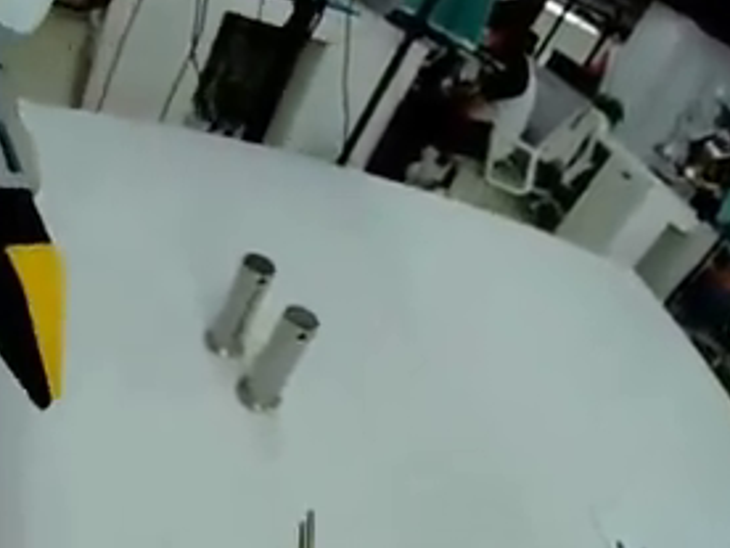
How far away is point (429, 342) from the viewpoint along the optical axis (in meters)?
0.443

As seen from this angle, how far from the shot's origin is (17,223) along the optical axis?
14.5 cm

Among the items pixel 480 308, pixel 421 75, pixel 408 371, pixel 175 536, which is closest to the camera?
pixel 175 536

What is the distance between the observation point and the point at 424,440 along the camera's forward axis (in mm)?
351

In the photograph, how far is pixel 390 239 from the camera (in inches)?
21.85

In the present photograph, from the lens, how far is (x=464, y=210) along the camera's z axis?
2.416ft

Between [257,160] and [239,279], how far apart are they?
0.290 metres

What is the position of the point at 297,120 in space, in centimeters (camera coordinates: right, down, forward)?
(-24.5, -60.2, 212.5)

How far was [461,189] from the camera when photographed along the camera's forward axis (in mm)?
2717

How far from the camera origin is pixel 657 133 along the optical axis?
16.317 ft

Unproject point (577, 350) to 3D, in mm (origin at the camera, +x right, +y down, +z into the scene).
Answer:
(234, 76, 580)

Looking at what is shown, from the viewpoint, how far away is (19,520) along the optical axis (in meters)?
0.186

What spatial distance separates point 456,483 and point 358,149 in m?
2.034

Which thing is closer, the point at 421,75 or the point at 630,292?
the point at 630,292

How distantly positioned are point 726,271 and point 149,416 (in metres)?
4.128

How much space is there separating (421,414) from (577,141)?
10.788 ft

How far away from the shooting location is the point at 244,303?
306 mm

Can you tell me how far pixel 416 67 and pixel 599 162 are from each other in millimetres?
1733

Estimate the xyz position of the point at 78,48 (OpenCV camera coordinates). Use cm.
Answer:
(-151.3, -131.6, 265.6)

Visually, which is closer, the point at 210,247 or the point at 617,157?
the point at 210,247

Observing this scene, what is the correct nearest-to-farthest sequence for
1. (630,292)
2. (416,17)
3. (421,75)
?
(630,292) → (416,17) → (421,75)

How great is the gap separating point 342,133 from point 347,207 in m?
1.680

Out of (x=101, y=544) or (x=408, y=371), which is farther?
(x=408, y=371)
